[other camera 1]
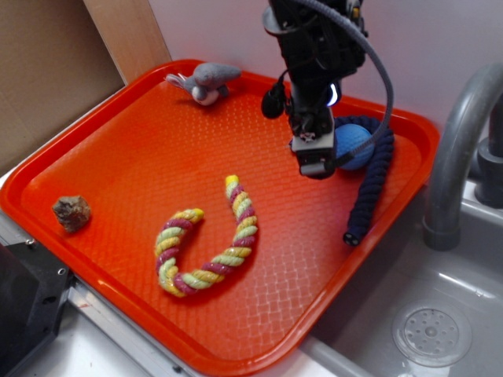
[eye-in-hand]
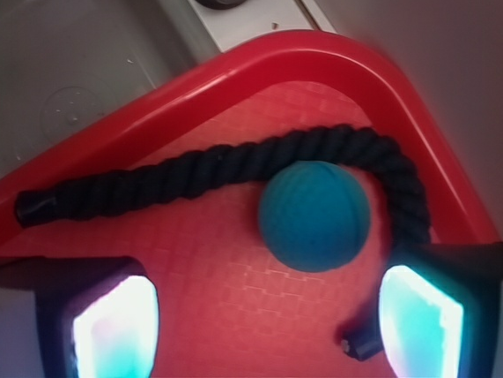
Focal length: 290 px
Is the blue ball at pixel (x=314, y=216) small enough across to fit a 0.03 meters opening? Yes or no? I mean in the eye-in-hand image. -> no
